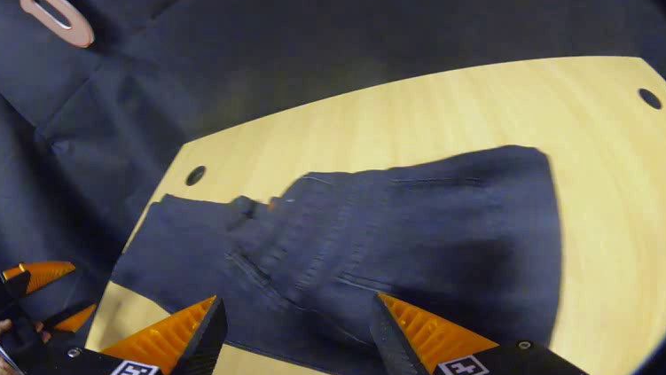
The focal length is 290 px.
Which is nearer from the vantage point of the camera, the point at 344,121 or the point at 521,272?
the point at 521,272

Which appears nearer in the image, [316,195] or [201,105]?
[316,195]

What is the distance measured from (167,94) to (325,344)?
541mm

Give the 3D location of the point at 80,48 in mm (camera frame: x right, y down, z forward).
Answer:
(-460, -305, 305)

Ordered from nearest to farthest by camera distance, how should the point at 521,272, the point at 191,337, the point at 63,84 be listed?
the point at 191,337 < the point at 521,272 < the point at 63,84

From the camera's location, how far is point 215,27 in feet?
1.115

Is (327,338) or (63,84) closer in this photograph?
(327,338)

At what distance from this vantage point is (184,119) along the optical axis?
1.716 ft

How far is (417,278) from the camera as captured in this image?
0.187 meters

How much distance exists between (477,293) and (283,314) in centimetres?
15.8

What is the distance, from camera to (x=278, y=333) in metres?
0.209

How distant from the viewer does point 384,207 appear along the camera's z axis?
241 millimetres

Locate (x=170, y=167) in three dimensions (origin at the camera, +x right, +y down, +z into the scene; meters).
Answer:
(-0.372, -0.051, 0.577)

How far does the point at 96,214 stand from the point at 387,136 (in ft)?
2.781

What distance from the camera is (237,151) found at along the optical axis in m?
0.492

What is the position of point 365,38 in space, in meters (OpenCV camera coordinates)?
(0.056, -0.245, 0.362)

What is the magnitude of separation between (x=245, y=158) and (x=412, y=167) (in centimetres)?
31.0

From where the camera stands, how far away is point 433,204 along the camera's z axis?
8.56 inches

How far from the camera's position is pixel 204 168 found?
0.508 m

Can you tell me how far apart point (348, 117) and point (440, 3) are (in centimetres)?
24.8

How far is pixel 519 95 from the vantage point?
313 millimetres

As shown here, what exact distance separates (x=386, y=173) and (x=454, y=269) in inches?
5.00

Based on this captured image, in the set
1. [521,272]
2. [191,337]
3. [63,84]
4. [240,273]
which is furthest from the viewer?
[63,84]
